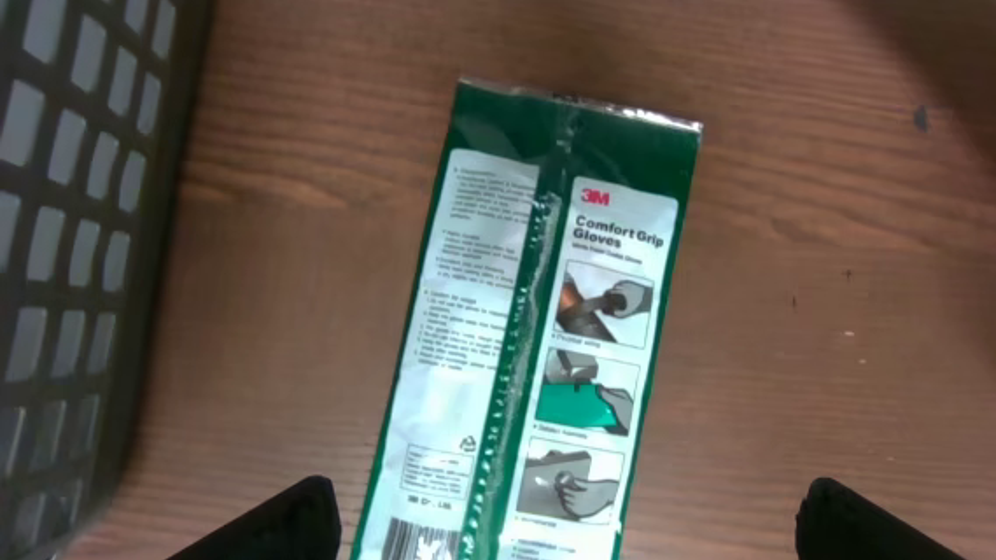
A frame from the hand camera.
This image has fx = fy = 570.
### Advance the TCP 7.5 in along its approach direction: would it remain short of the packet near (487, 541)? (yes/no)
no

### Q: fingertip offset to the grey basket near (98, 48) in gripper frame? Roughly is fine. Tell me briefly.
Go 7 in to the left, 3 in up and 7 in forward.

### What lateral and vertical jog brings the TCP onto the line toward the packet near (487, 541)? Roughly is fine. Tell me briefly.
That's 2 in to the left and 7 in down.

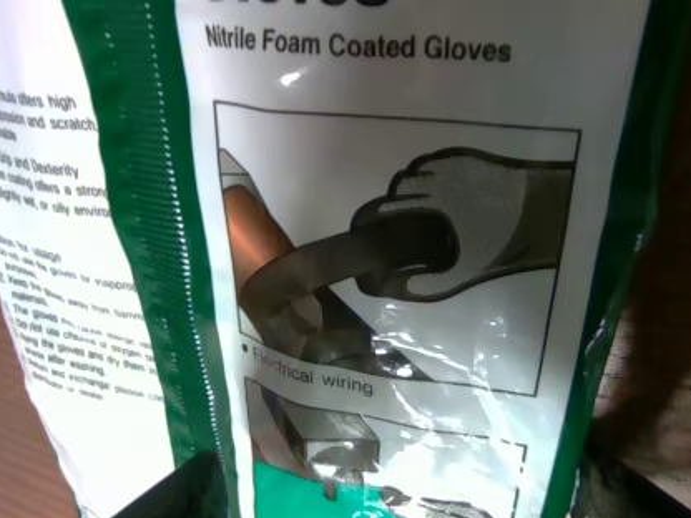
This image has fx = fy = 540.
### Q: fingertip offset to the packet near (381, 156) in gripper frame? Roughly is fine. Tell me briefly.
Go 0 in to the left, 2 in up and 0 in forward.

